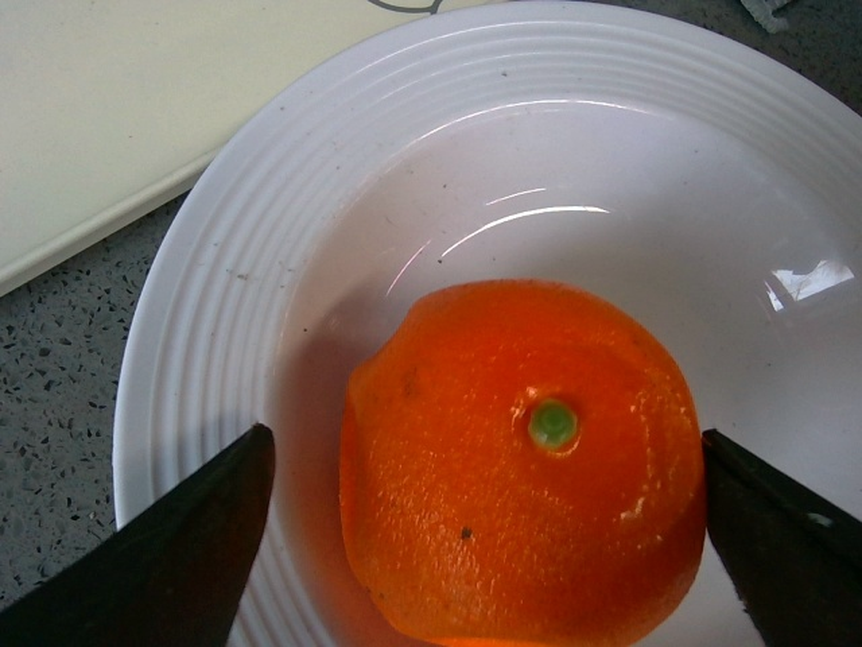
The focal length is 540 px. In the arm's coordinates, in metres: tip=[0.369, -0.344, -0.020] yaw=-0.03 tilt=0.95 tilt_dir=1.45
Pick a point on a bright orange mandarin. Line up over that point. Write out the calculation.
Bright orange mandarin: pixel (525, 512)
Going straight down, the gripper lands at: (477, 444)
Error right in the image ≈ 0.004 m
Error up in the image ≈ -0.014 m
Image right, in the arm's axes = (cos(yaw), sin(yaw)) = (cos(-0.03), sin(-0.03)) = (1.000, -0.030)
Image up, in the arm's axes = (-sin(yaw), cos(yaw)) = (0.030, 1.000)
Move = error right × image right + error up × image up = 0.004 × (1.000, -0.030) + (-0.014) × (0.030, 1.000) = (0.004, -0.014) m
New position = tip + move = (0.369, -0.344) + (0.004, -0.014) = (0.373, -0.358) m
Length of the move = √(0.004² + (-0.014)²) = 0.015 m
Lined up before the move (within 0.02 m)? 0.015 < 0.02, so yes
